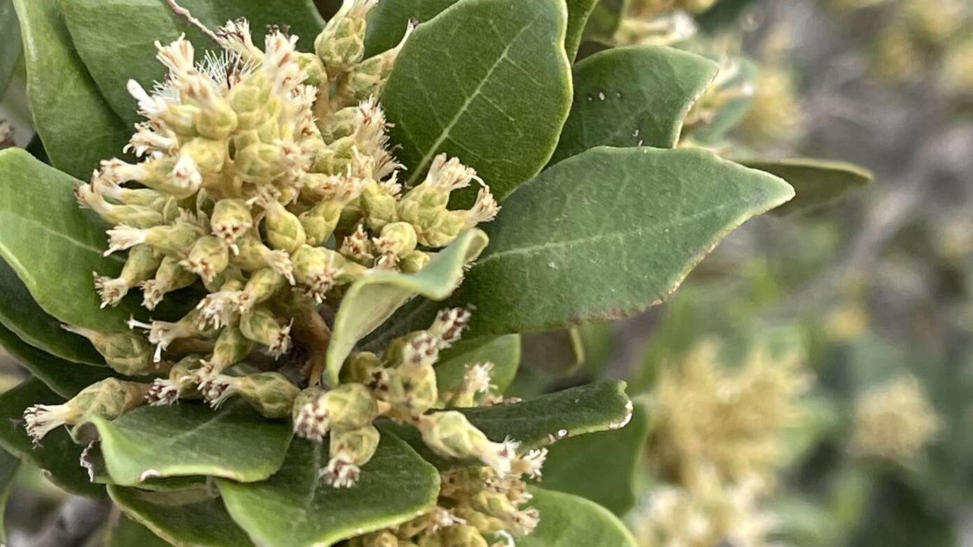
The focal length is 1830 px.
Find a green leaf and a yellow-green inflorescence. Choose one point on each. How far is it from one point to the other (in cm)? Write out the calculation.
Green leaf: at (607, 235), depth ≈ 26.1 cm
Yellow-green inflorescence: at (284, 270), depth ≈ 25.8 cm
Difference across the image ≈ 4.6 cm
Depth difference = 26.1 - 25.8 = 0.3 cm
Straight-line distance = √(difference across the image² + depth difference²) = √(4.6² + 0.3²) = 4.6 cm
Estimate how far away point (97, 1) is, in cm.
27.7
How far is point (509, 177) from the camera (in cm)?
27.3
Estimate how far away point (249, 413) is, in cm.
26.9
